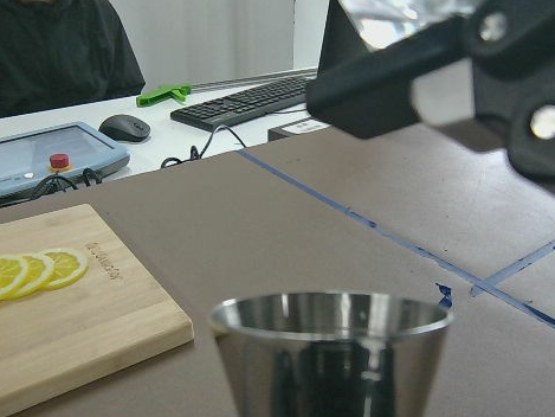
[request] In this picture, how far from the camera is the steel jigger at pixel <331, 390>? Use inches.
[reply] 4.8 in
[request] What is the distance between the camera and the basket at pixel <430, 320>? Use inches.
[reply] I'd need a view that shows the basket, and this one doesn't.
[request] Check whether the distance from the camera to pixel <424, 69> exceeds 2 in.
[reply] yes
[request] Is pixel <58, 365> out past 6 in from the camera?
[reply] yes
